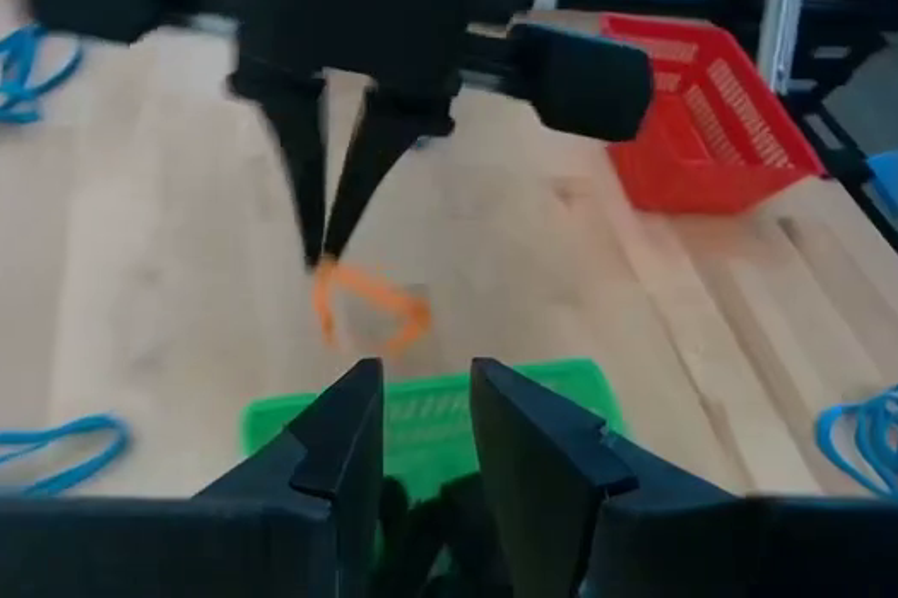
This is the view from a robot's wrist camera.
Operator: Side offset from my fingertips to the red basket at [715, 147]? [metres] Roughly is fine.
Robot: Right 0.25 metres
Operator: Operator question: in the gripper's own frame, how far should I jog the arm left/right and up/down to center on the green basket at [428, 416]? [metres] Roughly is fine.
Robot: Right 0.01 metres; down 0.07 metres
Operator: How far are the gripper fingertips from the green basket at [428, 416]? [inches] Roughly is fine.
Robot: Approximately 5 inches
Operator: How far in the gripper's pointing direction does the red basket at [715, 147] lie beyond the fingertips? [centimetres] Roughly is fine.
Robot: Approximately 34 centimetres
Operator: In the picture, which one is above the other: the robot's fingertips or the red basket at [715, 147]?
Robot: The red basket at [715, 147]
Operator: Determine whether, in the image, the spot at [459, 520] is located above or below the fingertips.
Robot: Below
